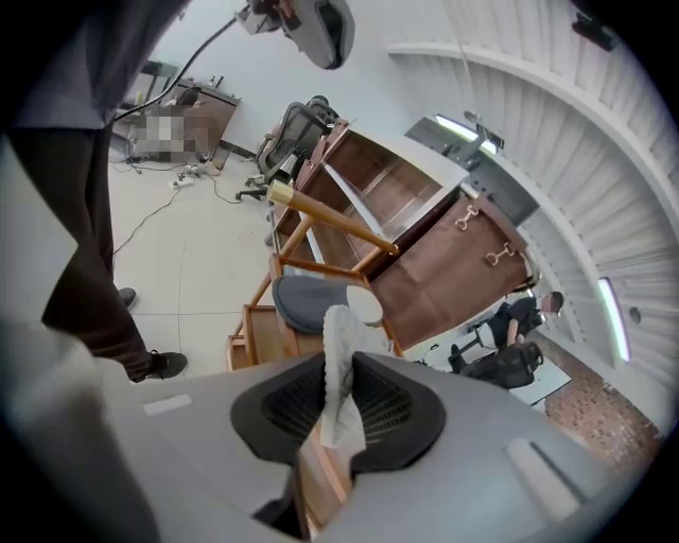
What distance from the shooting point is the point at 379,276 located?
51.6cm

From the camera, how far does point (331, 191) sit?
103.3cm

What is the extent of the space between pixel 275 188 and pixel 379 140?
0.596 m

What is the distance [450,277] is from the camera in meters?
0.366

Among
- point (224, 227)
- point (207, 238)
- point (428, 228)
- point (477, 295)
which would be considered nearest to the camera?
point (477, 295)

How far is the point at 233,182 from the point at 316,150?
114.7 cm

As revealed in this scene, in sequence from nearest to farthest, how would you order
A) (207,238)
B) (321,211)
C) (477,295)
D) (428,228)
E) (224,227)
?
(321,211) → (477,295) → (428,228) → (207,238) → (224,227)

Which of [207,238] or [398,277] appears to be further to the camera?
[207,238]

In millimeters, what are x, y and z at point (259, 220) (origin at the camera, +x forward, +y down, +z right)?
(1344, -471, -738)

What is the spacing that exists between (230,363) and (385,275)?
669 mm

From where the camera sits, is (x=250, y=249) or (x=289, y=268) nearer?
(x=289, y=268)

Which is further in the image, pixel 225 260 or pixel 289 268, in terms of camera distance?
pixel 225 260

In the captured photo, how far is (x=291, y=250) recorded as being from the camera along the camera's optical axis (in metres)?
0.310

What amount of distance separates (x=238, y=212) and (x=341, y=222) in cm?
134.1

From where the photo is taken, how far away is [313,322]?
0.769 feet

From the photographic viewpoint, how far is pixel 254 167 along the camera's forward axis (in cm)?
193.9

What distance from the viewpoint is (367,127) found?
59.7cm

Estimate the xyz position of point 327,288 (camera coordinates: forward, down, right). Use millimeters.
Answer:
(276, 31, -22)

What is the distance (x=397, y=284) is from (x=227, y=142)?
113.50 inches

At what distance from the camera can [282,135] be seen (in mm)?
1016

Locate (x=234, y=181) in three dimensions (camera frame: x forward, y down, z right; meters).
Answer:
(1.439, -0.982, -1.149)

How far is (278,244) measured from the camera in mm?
1065

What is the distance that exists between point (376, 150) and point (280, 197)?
1005mm
